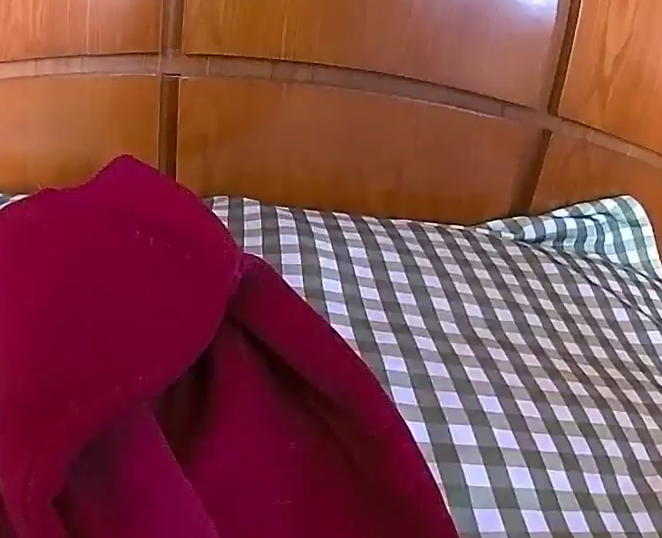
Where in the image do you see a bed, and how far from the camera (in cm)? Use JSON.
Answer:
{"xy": [569, 389], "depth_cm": 31.7}

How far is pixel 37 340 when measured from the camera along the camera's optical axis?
0.15 m

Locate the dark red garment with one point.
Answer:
(117,524)

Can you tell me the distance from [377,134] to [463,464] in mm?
319

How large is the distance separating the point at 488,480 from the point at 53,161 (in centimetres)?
44.6

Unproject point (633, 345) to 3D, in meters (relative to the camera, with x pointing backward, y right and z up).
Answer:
(-0.400, 0.247, -0.047)

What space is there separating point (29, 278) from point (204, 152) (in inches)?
12.10

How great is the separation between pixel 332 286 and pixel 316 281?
0.034 feet

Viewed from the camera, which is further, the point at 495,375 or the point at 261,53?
the point at 261,53

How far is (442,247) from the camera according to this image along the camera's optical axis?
45.1cm

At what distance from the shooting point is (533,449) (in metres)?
0.26

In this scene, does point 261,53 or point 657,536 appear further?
point 261,53

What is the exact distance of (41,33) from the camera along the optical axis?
1.325 ft

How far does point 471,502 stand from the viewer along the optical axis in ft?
0.71

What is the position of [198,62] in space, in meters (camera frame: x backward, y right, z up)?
(-0.435, -0.102, 0.177)

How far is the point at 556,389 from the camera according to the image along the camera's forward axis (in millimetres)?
314

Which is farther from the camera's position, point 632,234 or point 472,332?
point 632,234

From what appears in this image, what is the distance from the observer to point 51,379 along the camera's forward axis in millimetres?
140

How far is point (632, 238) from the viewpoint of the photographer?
0.52m
